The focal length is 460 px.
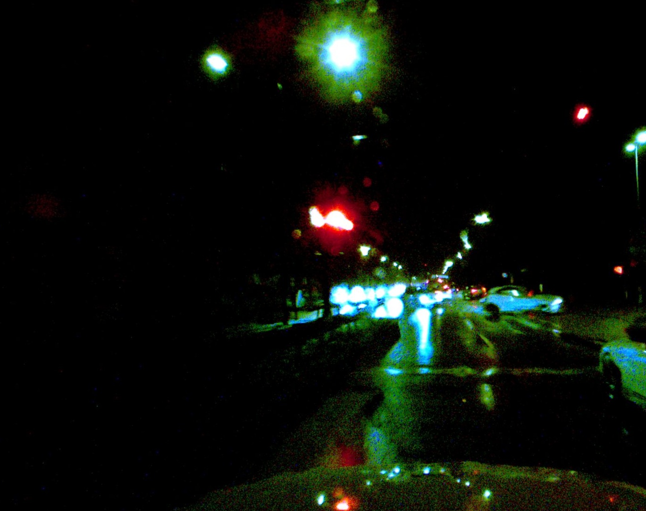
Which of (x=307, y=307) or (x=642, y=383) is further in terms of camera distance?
(x=307, y=307)

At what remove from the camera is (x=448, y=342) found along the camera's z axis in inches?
489

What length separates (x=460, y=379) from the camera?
720cm

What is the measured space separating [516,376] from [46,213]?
6.68m

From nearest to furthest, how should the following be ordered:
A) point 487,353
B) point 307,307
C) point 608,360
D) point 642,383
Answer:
point 642,383, point 608,360, point 487,353, point 307,307

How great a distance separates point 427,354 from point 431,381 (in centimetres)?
285

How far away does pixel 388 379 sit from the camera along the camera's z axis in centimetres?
753

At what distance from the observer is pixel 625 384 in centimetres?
489

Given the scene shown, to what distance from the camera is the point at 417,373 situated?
8.08m

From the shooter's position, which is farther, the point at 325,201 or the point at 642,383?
the point at 325,201

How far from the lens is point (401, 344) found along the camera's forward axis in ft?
41.0

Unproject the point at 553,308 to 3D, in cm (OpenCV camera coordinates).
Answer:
(1138, 254, 2093)

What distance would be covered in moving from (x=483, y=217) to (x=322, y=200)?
50.9 m

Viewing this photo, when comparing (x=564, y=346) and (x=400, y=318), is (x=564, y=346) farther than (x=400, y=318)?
No

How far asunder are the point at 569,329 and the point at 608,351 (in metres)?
10.2

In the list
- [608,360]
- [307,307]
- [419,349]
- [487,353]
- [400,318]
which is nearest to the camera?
[608,360]

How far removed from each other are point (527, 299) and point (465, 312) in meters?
4.24

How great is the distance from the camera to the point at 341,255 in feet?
40.8

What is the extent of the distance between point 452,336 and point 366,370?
19.9 ft

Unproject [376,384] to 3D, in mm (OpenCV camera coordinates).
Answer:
(861, 2043, 7272)

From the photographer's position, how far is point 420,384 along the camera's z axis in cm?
706

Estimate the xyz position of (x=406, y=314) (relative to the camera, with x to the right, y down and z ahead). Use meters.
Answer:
(4.67, 3.24, 25.11)

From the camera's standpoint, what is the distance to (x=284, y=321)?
751 inches
